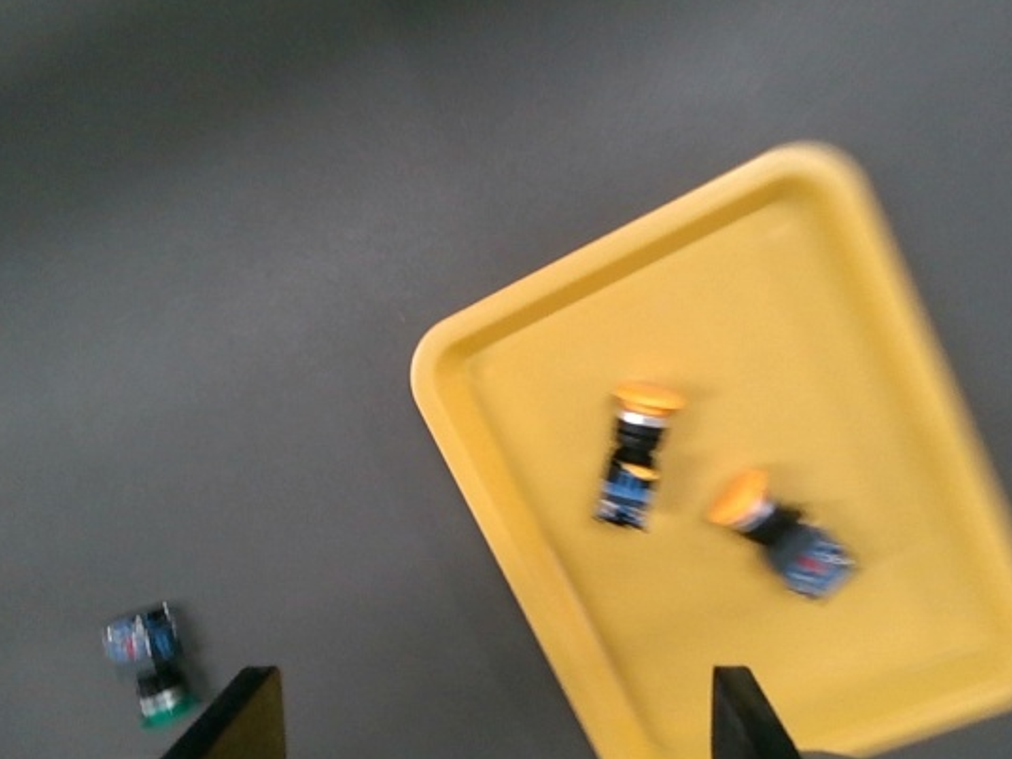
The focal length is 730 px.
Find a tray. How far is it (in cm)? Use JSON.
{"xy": [547, 602], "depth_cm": 44.9}
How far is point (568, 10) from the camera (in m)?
0.403
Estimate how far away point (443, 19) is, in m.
0.414
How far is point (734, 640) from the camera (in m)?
0.458
